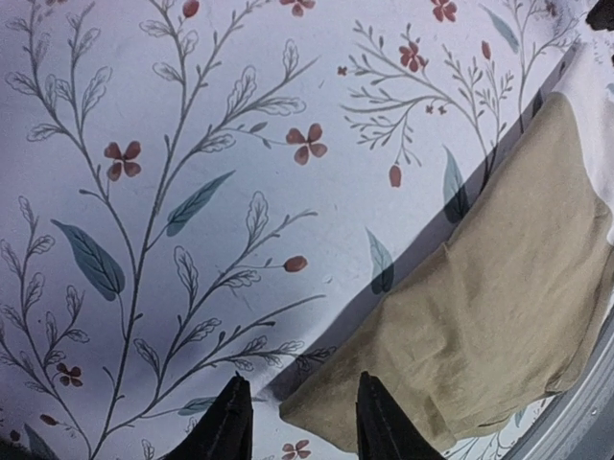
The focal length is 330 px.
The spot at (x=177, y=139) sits 98 millimeters from the camera.
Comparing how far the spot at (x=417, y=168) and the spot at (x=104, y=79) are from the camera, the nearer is the spot at (x=104, y=79).
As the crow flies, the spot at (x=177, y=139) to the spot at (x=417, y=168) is 88 millimeters.
